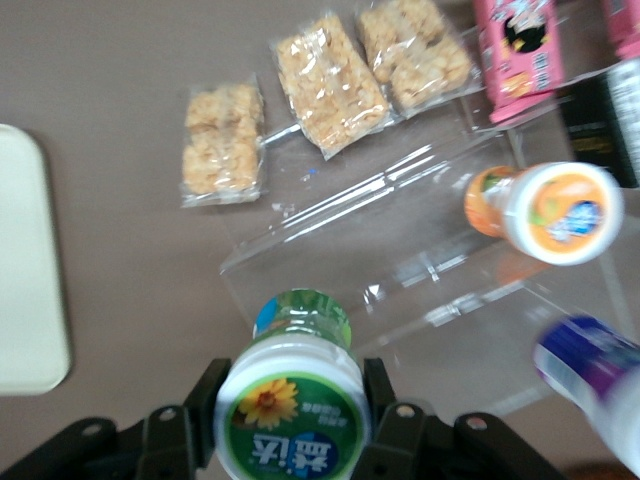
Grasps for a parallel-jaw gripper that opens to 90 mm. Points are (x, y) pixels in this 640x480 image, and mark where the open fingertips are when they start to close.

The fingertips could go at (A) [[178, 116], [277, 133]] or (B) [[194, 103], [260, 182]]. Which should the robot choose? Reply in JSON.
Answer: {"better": "A", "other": "too_narrow"}

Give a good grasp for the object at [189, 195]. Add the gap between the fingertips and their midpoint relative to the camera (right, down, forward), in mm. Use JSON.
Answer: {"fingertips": [[178, 144], [277, 142]], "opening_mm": 89, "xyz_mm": [-85, -86, 340]}

